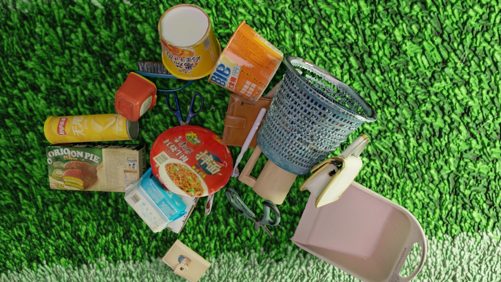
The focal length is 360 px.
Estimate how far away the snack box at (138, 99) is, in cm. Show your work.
Opposite edges: (147, 79), (123, 116)
Real size ≈ 10.4 cm
Size in the image = √((147 − 123)² + (116 − 79)²) = 44 px
Depth = focal length × real size / size in the image = 360 × 10.4 / 44 = 85.1 cm
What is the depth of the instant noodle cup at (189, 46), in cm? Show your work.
Opposite edges: (188, 3), (188, 80)
Real size ≈ 16.6 cm
Size in the image = 80 − 3 = 77 px
Depth = focal length × real size / size in the image = 360 × 16.6 / 77 = 77.6 cm
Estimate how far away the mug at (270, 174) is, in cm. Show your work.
Opposite edges: (246, 162), (287, 192)
Real size ≈ 12.4 cm
Size in the image = √((287 − 246)² + (192 − 162)²) = 51 px
Depth = focal length × real size / size in the image = 360 × 12.4 / 51 = 87.5 cm
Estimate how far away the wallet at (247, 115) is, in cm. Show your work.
Opposite edges: (263, 96), (251, 148)
Real size ≈ 12.5 cm
Size in the image = √((263 − 251)² + (148 − 96)²) = 53 px
Depth = focal length × real size / size in the image = 360 × 12.5 / 53 = 84.9 cm
